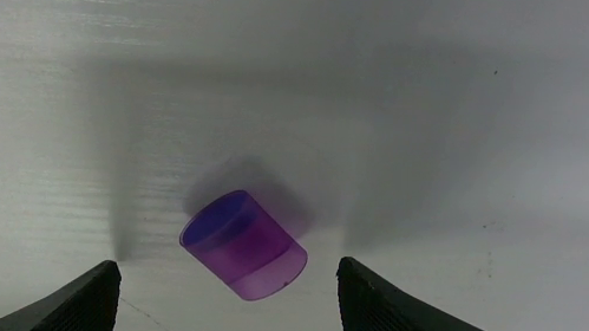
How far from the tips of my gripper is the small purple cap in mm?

20 millimetres

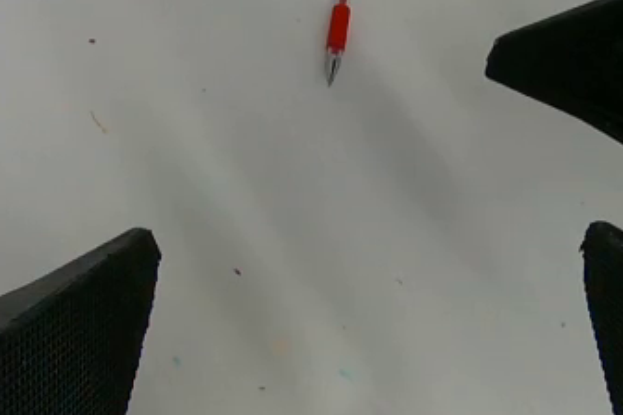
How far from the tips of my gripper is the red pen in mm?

282 millimetres

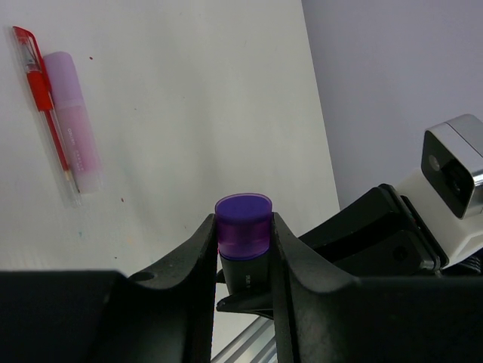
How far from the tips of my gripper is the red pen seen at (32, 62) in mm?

219 millimetres

